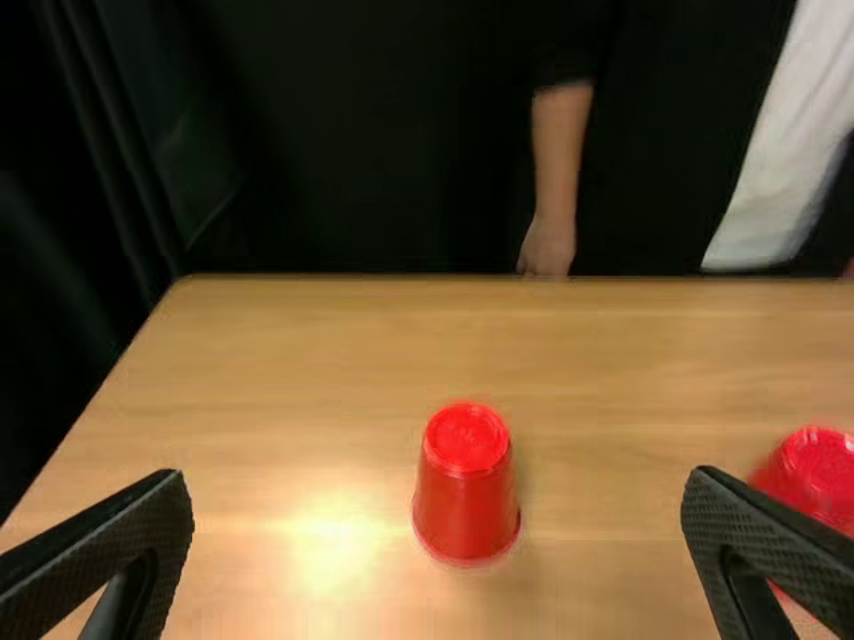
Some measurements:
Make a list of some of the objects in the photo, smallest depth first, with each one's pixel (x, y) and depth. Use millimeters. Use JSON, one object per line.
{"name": "red plastic cup", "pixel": [811, 472], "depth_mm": 356}
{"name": "red plastic cup", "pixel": [466, 511], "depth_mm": 374}

